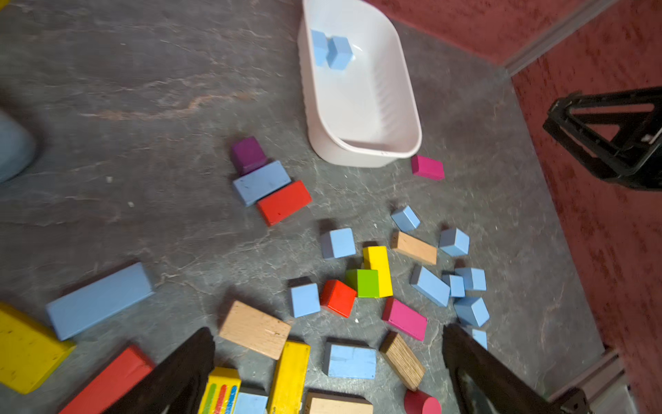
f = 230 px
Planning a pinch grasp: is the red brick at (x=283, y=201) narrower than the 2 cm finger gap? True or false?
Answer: false
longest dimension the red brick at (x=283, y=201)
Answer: 6.3 cm
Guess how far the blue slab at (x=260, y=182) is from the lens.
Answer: 26.8 cm
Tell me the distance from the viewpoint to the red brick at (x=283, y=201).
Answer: 27.5 cm
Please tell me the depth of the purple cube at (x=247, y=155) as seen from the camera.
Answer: 25.5 cm
